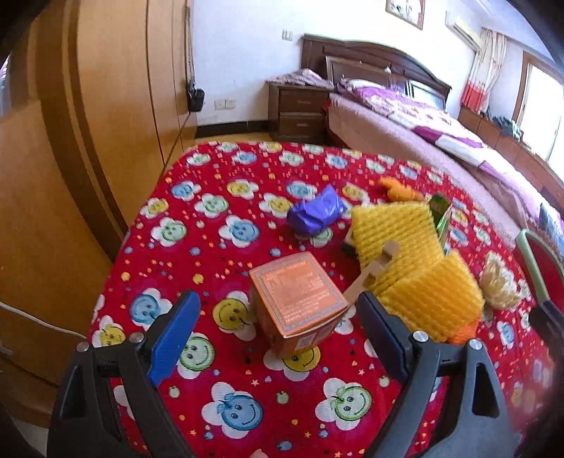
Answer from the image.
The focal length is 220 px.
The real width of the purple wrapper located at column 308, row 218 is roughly 0.03 m.
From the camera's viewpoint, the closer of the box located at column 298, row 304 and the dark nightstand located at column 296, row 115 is the box.
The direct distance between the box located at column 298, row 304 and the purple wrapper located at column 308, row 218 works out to 0.10 m.
